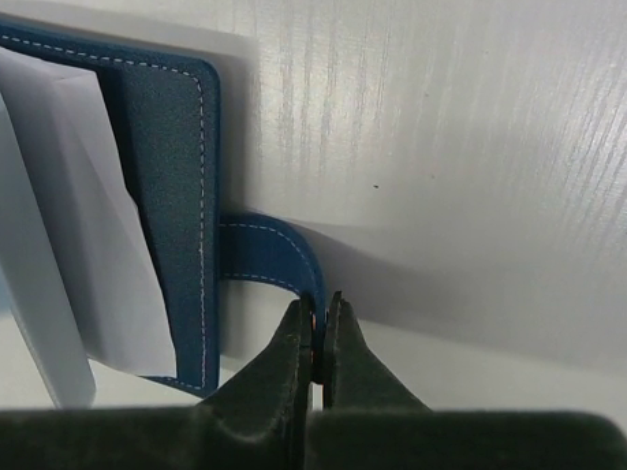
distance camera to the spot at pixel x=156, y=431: 3.4 cm
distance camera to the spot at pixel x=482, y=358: 14.9 cm
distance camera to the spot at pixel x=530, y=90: 11.0 cm
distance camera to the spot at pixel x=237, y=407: 7.9 cm
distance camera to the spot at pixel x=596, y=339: 13.5 cm
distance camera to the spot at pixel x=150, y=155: 13.2 cm
